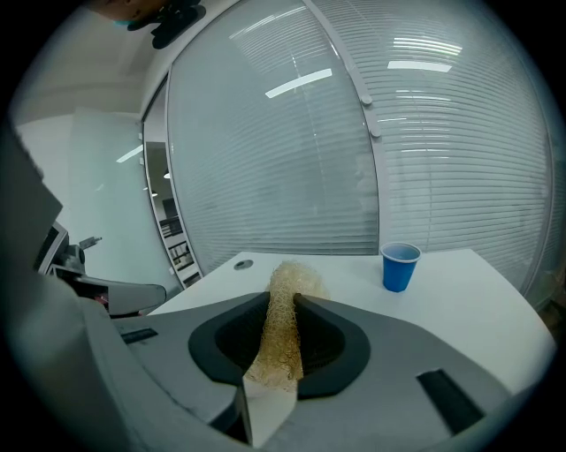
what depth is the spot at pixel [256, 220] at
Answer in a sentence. The range from the camera to the spot at pixel [256, 220] is 51.8 centimetres.
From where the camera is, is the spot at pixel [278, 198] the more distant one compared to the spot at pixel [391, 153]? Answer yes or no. yes
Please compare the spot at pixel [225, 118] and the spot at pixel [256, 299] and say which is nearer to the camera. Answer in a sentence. The nearer to the camera, of the spot at pixel [225, 118] and the spot at pixel [256, 299], is the spot at pixel [256, 299].
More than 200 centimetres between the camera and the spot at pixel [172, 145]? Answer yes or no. no
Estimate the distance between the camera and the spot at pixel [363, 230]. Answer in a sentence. The depth at the spot at pixel [363, 230] is 36.7 centimetres.
